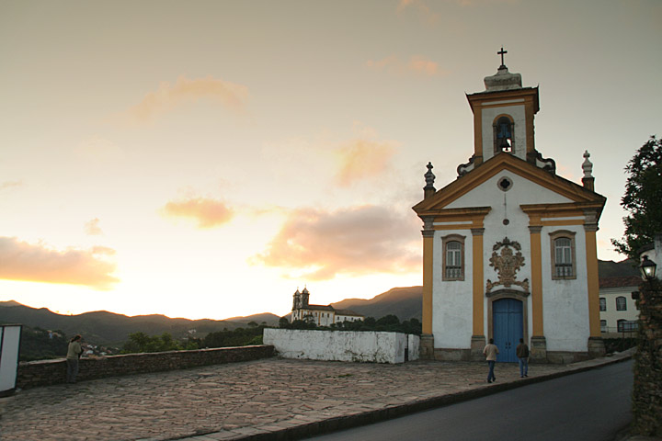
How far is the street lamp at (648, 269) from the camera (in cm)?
745.7
